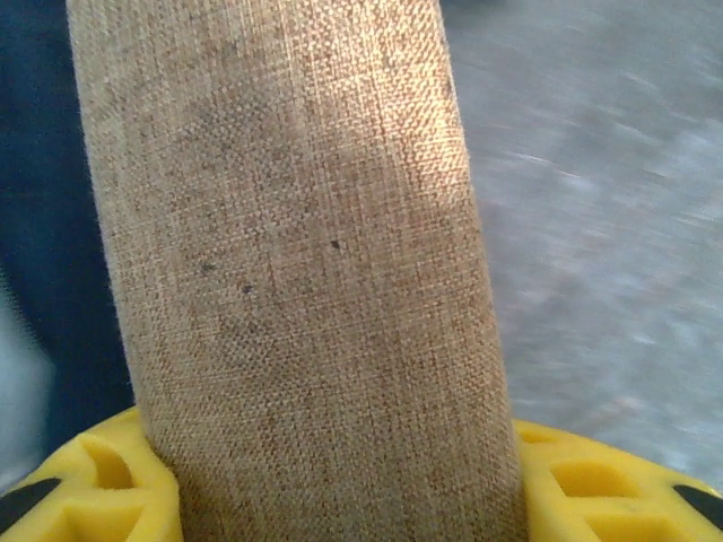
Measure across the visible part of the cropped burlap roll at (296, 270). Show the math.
Real span ≈ 5.9 cm
Edges: (116, 300), (480, 240)
Apparent span = sqrt((480 - 116)^2 + (300 - 240)^2) = 369 px
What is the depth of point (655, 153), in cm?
16.5
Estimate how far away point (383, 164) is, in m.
0.062
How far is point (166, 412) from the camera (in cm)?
6.9
